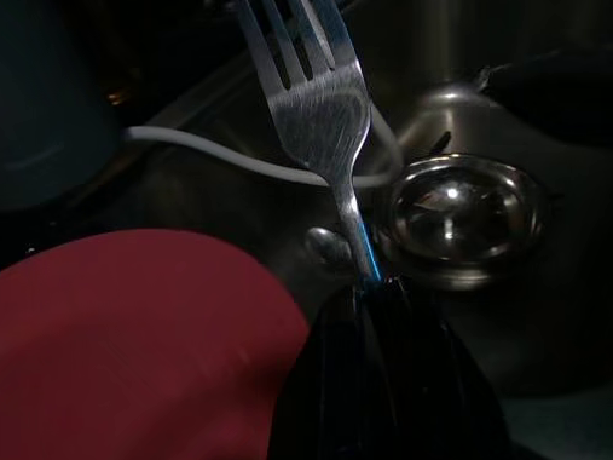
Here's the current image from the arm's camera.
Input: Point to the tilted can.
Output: I can't find the tilted can in this picture.
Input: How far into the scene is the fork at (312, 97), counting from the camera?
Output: About 11.7 centimetres
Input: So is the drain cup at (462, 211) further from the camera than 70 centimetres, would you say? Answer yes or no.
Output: No
